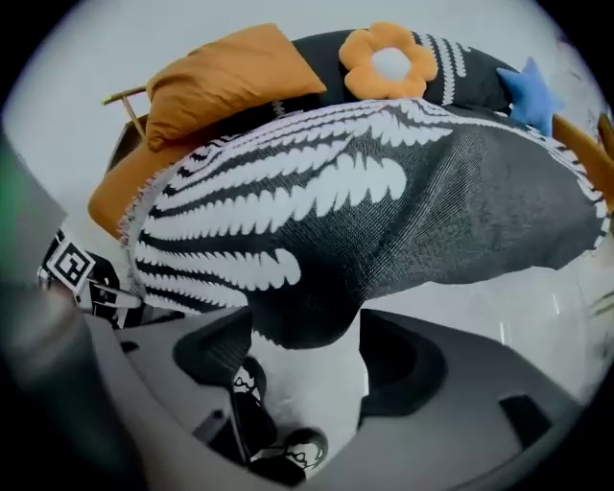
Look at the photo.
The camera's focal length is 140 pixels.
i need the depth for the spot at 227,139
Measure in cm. 36.6 cm
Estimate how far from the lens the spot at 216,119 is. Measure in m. 0.279 m
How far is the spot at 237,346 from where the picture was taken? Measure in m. 0.062 m
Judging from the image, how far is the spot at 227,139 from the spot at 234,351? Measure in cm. 53.5 cm
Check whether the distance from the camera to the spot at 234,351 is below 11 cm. yep
